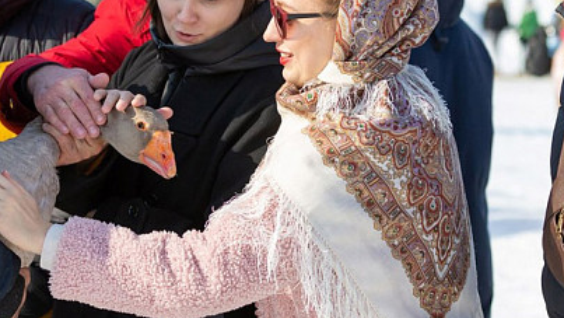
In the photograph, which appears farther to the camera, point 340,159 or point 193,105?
point 193,105

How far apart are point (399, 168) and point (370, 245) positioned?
0.19 m

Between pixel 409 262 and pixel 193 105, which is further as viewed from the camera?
pixel 193 105

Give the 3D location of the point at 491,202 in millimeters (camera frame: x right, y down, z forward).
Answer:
(1964, 405, 9634)

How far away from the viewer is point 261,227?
2.28 metres

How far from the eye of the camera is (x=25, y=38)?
3654 mm

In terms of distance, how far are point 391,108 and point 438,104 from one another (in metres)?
0.21

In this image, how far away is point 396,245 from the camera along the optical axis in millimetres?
2323

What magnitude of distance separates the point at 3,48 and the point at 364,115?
1.79 m

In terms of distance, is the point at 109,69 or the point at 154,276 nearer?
the point at 154,276

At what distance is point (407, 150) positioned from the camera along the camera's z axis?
7.69 feet

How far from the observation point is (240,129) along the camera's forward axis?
8.90ft

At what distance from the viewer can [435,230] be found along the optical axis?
2.39 meters

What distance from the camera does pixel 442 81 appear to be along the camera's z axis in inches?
173

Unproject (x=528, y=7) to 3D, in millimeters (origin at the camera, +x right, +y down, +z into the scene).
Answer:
(6189, -3799, 25780)

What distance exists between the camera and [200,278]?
2.28m

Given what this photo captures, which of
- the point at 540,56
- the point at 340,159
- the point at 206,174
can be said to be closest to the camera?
the point at 340,159

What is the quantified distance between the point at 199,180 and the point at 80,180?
1.14 feet

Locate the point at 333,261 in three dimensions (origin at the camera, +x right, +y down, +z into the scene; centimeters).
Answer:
(12, 23, 230)

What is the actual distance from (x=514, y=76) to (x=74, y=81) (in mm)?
22069

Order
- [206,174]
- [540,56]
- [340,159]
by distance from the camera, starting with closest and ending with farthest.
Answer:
[340,159] → [206,174] → [540,56]

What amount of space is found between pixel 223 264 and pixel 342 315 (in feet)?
0.97

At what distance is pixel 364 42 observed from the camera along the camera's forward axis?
2310mm
